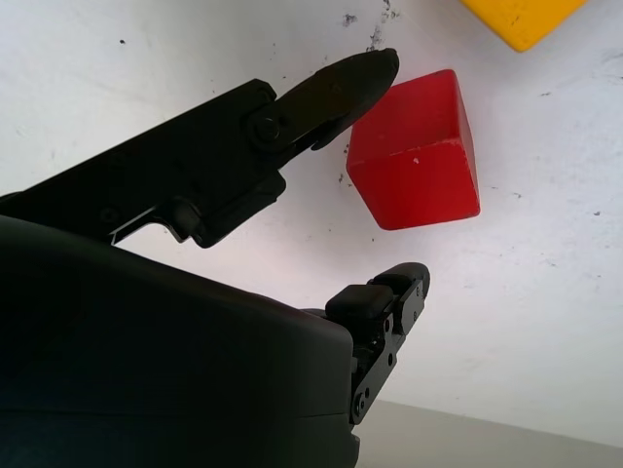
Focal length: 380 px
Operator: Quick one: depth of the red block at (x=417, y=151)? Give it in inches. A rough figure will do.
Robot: Depth: 6 inches.
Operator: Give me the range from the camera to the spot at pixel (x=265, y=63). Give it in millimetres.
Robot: The camera is 182 millimetres from the spot at pixel (x=265, y=63).
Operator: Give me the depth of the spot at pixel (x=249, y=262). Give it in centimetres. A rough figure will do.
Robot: Maybe 34 centimetres.
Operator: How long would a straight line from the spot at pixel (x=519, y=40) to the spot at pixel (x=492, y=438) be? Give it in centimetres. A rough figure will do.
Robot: It's about 71 centimetres.
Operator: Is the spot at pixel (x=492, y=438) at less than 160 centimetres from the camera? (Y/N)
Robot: Y
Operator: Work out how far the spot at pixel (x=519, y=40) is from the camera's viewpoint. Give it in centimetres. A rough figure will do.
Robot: Approximately 11 centimetres.
